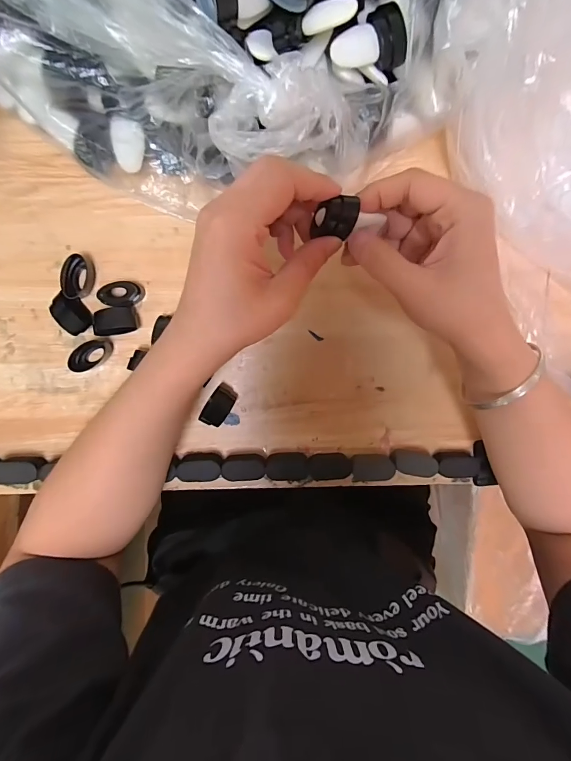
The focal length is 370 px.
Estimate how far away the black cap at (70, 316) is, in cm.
30.1
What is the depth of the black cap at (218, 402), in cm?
31.7
